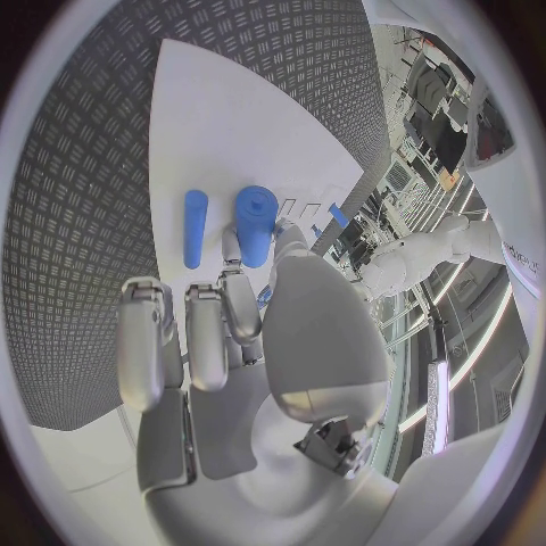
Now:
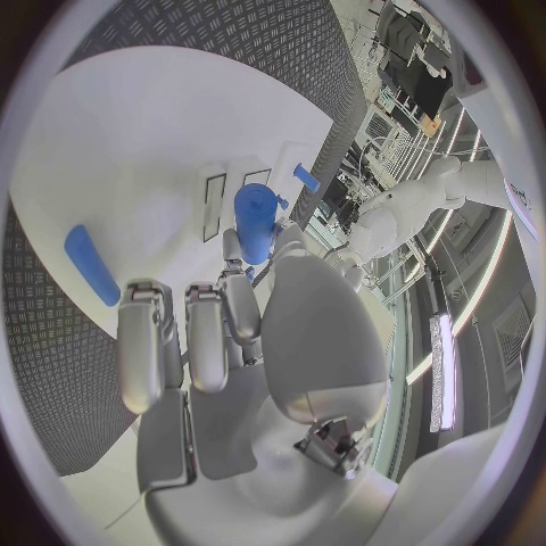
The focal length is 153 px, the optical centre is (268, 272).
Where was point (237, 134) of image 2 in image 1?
[305, 171]
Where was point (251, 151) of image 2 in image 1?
[308, 186]
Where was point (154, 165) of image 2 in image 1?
[256, 174]
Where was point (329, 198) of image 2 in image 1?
[344, 236]
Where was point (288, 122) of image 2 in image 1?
[334, 169]
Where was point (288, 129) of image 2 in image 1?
[333, 174]
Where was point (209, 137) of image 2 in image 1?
[291, 168]
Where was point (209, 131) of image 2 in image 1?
[292, 164]
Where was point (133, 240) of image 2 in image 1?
[220, 222]
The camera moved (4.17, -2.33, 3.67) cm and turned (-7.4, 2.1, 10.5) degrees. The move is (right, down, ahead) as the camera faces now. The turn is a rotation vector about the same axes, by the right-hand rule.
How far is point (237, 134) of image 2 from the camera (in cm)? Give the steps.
Same point in image 1: (305, 171)
Lens distortion: too large to triangulate
Estimated depth ≈ 10.4 cm
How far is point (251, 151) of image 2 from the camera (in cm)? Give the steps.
Same point in image 1: (308, 186)
Lens distortion: too large to triangulate
Estimated depth ≈ 12.9 cm
